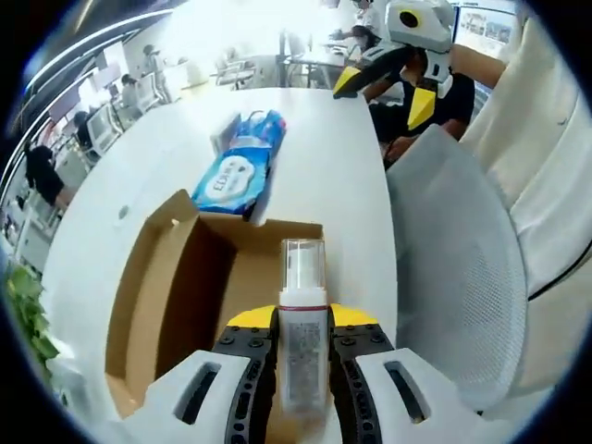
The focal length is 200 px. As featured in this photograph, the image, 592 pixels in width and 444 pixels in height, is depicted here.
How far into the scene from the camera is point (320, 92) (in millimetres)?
655

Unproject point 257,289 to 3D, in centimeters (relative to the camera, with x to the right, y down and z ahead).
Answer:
(-6.3, 9.6, 25.3)

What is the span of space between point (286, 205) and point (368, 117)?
43.6cm

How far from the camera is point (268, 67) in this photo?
1.859 m

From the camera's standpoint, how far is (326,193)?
1.153 feet

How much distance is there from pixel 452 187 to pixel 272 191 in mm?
316

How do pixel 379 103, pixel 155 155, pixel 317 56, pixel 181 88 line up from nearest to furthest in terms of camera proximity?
pixel 155 155
pixel 317 56
pixel 379 103
pixel 181 88

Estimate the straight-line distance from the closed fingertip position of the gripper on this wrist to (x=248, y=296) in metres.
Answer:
0.153

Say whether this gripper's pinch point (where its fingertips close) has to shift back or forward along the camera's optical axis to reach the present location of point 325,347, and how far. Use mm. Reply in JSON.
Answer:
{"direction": "back", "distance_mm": 34}

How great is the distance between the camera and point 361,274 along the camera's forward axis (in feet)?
0.877

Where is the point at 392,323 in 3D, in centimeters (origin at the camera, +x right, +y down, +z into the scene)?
(12.4, 14.3, 22.4)

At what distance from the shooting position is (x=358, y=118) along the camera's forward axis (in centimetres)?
52.5

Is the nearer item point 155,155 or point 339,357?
point 339,357

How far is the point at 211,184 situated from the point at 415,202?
0.367 m

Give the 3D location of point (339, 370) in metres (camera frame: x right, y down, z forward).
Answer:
(0.013, 0.057, 0.057)

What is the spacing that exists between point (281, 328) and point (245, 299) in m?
0.168

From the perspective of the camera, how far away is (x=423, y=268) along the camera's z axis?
0.856ft

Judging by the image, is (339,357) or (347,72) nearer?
(339,357)

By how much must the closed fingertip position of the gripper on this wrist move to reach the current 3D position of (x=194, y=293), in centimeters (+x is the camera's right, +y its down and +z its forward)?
(-13.4, 4.1, 8.1)

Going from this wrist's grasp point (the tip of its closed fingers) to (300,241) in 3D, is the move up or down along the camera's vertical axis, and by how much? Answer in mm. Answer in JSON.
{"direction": "up", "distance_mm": 37}

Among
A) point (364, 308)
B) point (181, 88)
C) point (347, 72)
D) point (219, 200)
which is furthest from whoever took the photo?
point (181, 88)

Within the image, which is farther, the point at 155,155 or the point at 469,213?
the point at 155,155

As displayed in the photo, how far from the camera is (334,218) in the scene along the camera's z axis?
0.320 metres

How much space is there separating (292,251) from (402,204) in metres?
0.303

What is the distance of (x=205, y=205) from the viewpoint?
0.945 ft

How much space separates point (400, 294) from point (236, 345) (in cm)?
29.2

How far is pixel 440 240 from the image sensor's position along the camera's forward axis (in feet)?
0.812
